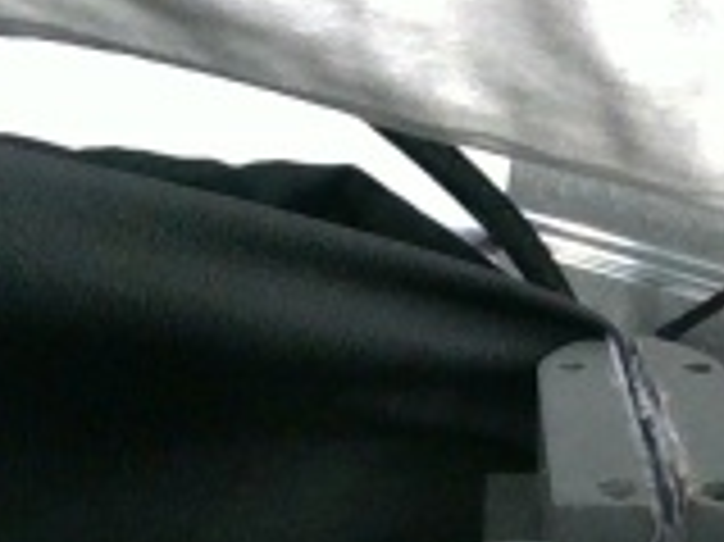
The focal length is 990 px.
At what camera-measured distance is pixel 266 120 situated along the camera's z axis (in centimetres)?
30.6

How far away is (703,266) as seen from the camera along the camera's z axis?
1370mm

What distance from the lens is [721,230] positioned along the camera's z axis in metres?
1.431

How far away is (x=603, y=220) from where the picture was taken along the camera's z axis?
1404 mm

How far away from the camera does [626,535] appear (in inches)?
3.20
